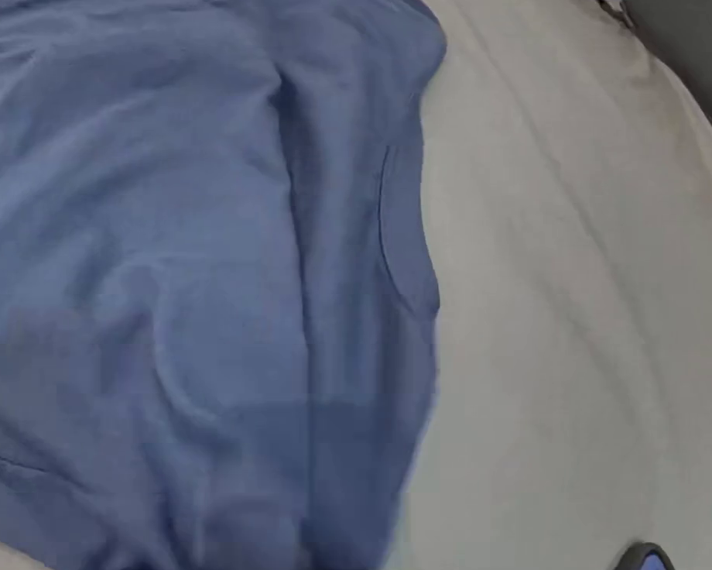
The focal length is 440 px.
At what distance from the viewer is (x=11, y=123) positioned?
151 mm

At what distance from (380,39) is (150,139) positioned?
15.1 centimetres

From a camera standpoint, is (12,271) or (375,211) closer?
(12,271)

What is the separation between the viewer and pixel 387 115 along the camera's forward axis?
0.679 feet

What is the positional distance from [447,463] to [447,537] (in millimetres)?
23

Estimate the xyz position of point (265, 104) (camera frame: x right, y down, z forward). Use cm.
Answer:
(-3.6, -8.2, 18.9)

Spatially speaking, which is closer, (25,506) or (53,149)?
(25,506)

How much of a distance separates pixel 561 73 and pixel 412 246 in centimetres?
30.4

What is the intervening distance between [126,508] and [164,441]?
0.071 ft

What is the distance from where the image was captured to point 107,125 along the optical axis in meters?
0.162

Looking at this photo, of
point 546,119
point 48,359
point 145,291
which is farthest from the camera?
point 546,119

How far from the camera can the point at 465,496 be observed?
0.126m

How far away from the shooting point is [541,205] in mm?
217

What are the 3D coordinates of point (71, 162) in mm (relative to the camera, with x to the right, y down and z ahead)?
(-107, -55, 148)

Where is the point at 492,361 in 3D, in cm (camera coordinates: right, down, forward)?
(5.0, 2.5, 15.5)

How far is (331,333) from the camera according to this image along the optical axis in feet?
0.454

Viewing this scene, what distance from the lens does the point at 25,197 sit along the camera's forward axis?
134 millimetres

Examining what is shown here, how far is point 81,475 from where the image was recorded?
0.305 ft

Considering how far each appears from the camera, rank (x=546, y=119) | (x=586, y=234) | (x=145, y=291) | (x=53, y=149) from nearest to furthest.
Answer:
(x=145, y=291) < (x=53, y=149) < (x=586, y=234) < (x=546, y=119)

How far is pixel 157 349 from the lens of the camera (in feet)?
0.390

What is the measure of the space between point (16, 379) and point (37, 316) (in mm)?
22

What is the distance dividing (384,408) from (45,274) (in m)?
0.121

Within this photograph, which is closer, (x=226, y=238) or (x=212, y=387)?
(x=212, y=387)
